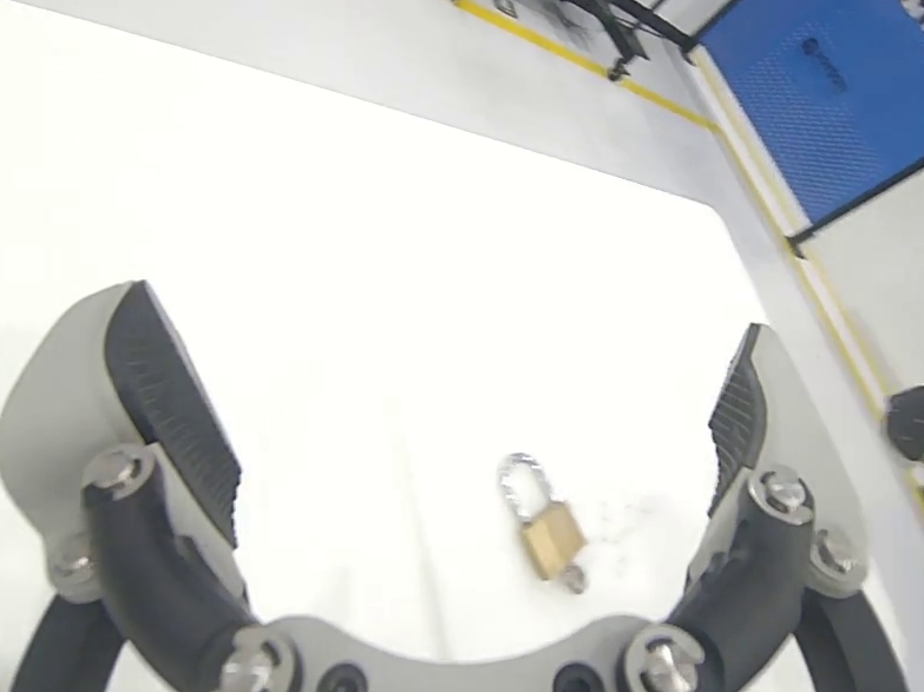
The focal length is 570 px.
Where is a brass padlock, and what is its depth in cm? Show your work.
Pixel: (550, 533)
Opposite edges: (511, 455), (579, 592)
Span in the image = sqrt((579 - 511)^2 + (592 - 455)^2) = 153 px
Real span ≈ 9.8 cm
Depth = focal length * real span / span in the image = 570 * 9.8 / 153 = 36.5 cm
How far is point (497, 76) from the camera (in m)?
2.077
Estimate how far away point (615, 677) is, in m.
0.060
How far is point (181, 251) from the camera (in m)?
0.307
